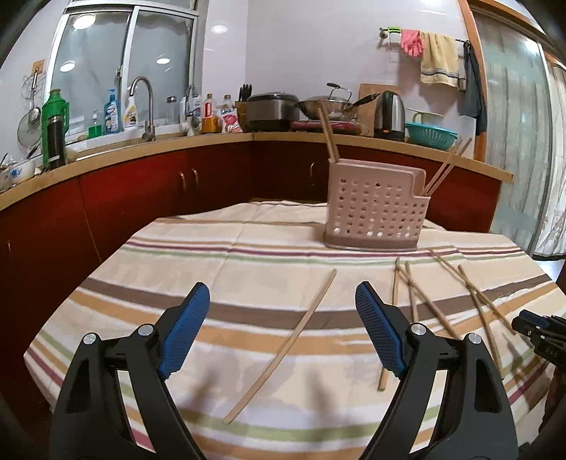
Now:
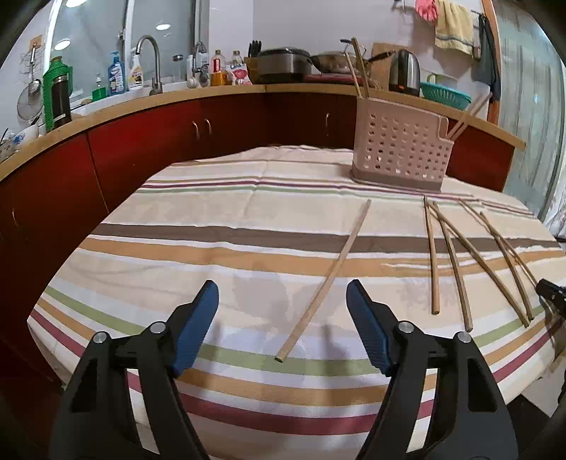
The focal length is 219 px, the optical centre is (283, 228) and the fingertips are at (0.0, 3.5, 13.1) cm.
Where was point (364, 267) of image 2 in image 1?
[315, 345]
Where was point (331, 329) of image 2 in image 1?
[274, 402]
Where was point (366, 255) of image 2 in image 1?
[320, 333]
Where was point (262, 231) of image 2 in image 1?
[225, 306]
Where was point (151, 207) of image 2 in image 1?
[132, 268]
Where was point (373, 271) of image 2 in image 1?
[323, 349]
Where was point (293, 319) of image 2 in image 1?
[241, 390]
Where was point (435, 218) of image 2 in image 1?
[404, 282]
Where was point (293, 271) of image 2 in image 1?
[247, 347]
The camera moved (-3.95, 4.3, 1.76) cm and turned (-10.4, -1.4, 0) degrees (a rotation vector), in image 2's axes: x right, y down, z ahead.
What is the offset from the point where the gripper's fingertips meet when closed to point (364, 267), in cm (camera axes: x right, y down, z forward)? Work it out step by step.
Match in image 1: (315, 345)
Lens distortion: significant, but it mostly cancels in the depth
With the camera's turn undone = (315, 345) rotated by (10.4, 1.4, 0) degrees = (318, 298)
Parallax in x = 318 - 364 = -46 px
Pixels from centre = 318 - 283 = 35 px
Depth = (focal length * move right - pixels from centre * move ahead) / parallax = (219 * (-3.95) - 35 * 1.76) / (-46) = (-865.05 - 61.6) / (-46) = -926.65 / (-46) = 20.1 cm
Right of the camera ~ 7.9 cm
Down from the camera ~ 3.8 cm
From the fingertips = (right, down, depth) - fingertips = (7.9, 3.8, 20.1) - (0.0, 3.5, 13.1) = (7.9, 0.3, 7.0) cm
Between the fingers? no
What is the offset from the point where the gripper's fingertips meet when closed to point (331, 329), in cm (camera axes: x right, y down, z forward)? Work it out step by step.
Match in image 1: (274, 402)
Lens distortion: too large to triangulate
Estimated depth ~ 14.4 cm
Right of the camera ~ 3.5 cm
Down from the camera ~ 7.3 cm
From the fingertips = (right, down, depth) - fingertips = (3.5, 7.3, 14.4) - (0.0, 3.5, 13.1) = (3.5, 3.8, 1.3) cm
Between the fingers? no
